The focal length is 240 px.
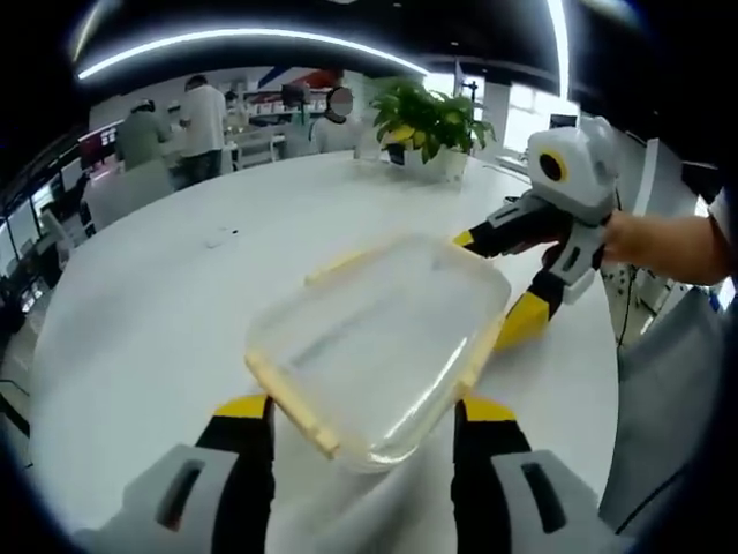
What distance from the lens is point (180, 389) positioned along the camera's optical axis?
0.146 metres

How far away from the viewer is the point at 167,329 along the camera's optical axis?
0.192m

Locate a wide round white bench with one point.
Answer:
(150, 311)

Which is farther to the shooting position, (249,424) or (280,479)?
(280,479)

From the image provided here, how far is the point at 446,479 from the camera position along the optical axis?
11.3 centimetres

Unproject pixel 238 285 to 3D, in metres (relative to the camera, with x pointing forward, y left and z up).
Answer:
(0.253, 0.146, 0.001)

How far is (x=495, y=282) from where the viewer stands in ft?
0.560

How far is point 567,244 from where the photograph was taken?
0.140 metres

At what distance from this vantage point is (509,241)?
0.196 metres

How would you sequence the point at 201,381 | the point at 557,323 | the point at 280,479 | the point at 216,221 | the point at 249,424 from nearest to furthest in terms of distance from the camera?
the point at 249,424 < the point at 280,479 < the point at 201,381 < the point at 557,323 < the point at 216,221

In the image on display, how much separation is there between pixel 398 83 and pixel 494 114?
206.44 inches

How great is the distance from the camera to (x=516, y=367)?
7.18 inches

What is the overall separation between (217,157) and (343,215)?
261.2 cm

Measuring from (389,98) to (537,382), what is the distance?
2.402 feet

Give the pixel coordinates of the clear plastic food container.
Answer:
(375, 341)

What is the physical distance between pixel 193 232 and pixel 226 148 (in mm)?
2658

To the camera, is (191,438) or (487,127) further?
(487,127)

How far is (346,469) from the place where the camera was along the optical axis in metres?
0.121

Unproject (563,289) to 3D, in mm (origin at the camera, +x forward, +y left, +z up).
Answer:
(128, -138, -2)

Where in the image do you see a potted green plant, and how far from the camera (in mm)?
[428,120], 528 mm
